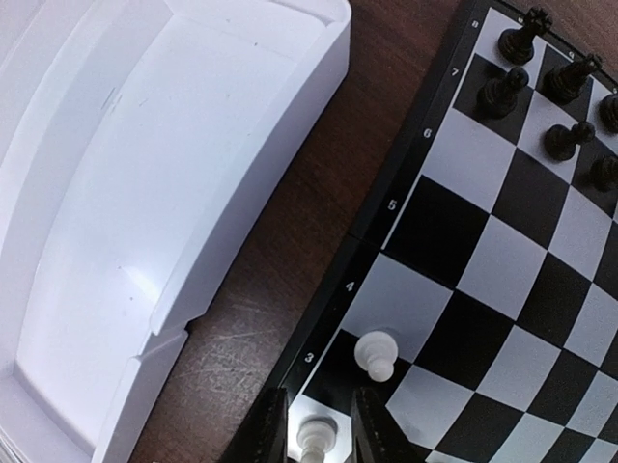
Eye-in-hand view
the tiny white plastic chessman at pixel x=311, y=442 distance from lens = 11 cm
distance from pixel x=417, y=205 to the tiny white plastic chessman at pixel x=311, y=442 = 10 cm
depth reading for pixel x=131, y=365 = 10 cm
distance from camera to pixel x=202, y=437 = 14 cm
